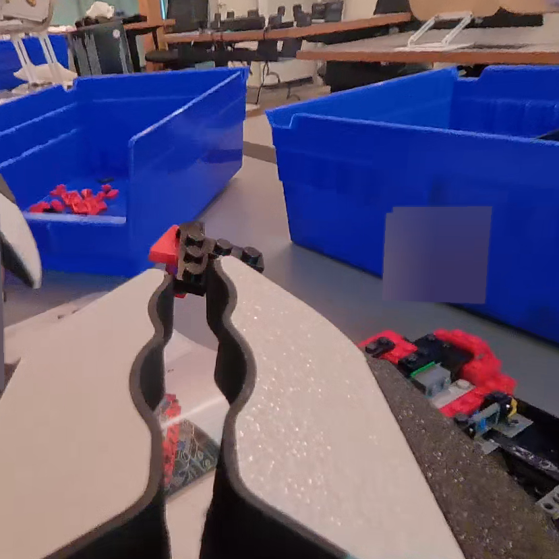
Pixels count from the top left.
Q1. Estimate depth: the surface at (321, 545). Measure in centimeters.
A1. 6.5 centimeters.

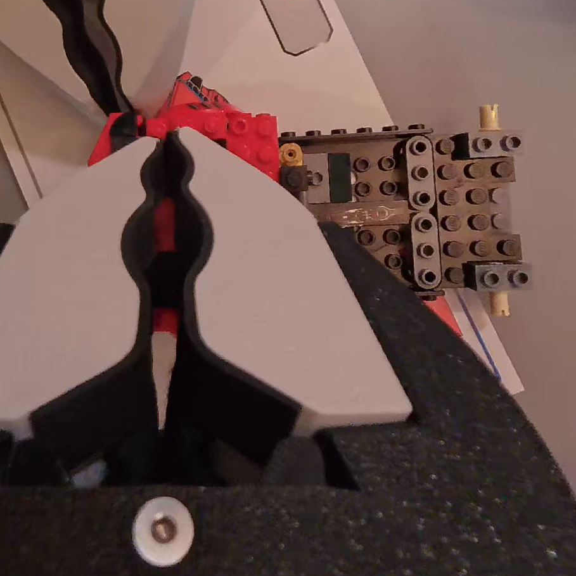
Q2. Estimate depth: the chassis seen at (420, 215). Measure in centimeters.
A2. 17.3 centimeters.

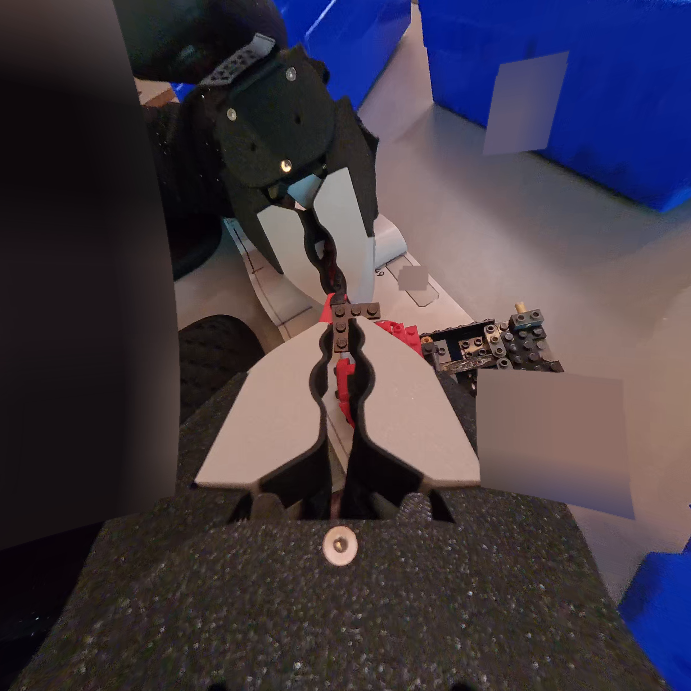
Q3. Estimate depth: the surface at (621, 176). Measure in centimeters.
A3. 20.2 centimeters.

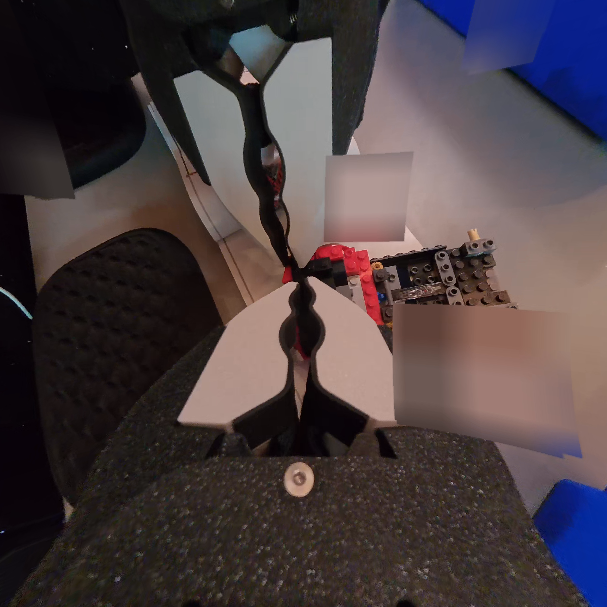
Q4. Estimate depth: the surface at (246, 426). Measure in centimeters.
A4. 6.5 centimeters.

